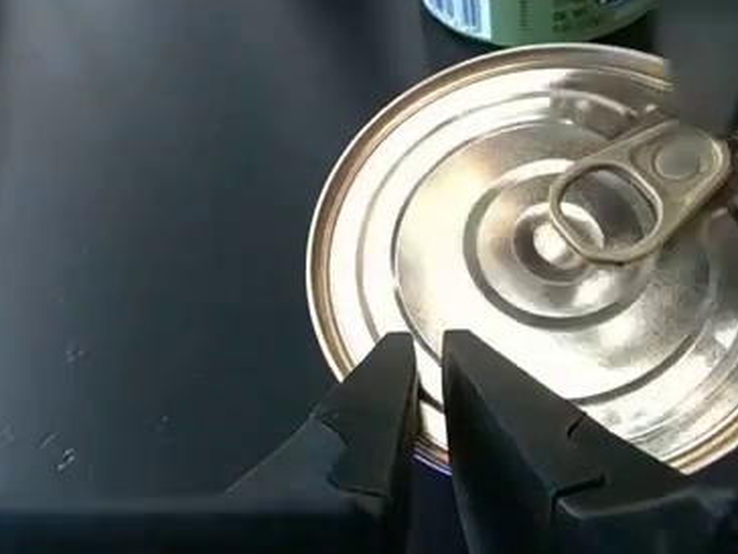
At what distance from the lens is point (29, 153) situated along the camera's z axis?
0.17 metres

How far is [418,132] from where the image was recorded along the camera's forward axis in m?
0.13

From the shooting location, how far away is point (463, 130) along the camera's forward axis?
0.12 metres

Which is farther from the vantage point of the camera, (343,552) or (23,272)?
(23,272)

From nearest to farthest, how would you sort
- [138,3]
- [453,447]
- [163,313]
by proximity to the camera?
[453,447]
[163,313]
[138,3]

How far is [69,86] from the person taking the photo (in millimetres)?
171

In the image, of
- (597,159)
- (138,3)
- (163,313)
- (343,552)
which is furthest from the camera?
(138,3)

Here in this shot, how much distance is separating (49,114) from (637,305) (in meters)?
0.15

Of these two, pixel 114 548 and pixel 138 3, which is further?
pixel 138 3

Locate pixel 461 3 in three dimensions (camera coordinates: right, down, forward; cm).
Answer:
(2.1, -6.2, 14.5)

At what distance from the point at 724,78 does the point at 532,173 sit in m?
0.04

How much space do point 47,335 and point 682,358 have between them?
0.12 meters

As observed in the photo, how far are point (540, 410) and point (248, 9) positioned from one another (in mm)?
137

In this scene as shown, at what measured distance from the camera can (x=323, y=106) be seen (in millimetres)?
152

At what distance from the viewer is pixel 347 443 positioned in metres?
0.07

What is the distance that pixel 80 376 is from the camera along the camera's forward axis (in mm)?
136

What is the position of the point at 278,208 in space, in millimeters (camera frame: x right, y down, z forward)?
(-19, -15, 143)

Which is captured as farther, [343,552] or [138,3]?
[138,3]

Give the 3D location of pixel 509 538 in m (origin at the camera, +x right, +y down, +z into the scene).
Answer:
(0.015, 0.029, 0.073)

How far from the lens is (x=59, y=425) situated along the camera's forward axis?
0.13m

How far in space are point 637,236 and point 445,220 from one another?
0.109 ft

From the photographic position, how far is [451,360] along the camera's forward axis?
97mm

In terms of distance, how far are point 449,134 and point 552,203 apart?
0.03 meters
